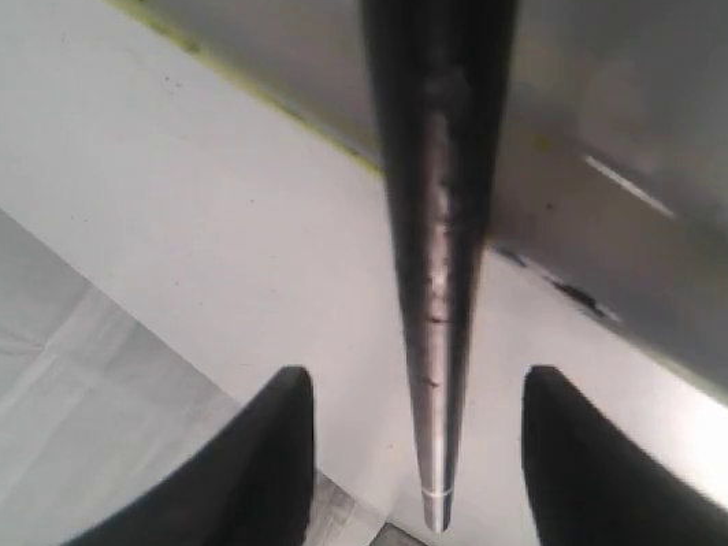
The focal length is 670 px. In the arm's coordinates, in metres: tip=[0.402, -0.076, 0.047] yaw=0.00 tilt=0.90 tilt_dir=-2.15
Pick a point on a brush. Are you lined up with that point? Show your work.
Brush: pixel (438, 211)
Going straight down, the gripper lands at: (497, 299)
Offset right in the image: about -0.007 m
Offset up in the image: about 0.047 m
Image right, in the arm's axes = (cos(yaw), sin(yaw)) = (cos(0.00), sin(0.00)) = (1.000, 0.000)
Image up, in the arm's axes = (-sin(yaw), cos(yaw)) = (0.000, 1.000)
Move = offset right * image right + offset up * image up = -0.007 * (1.000, 0.000) + 0.047 * (0.000, 1.000) = (-0.007, 0.047) m
Target = tip + move = (0.402, -0.076) + (-0.007, 0.047) = (0.395, -0.029) m
Length of the move = sqrt((-0.007)^2 + 0.047^2) = 0.048 m
Lined up (within 0.02 m)? 0.048 >= 0.02, so no
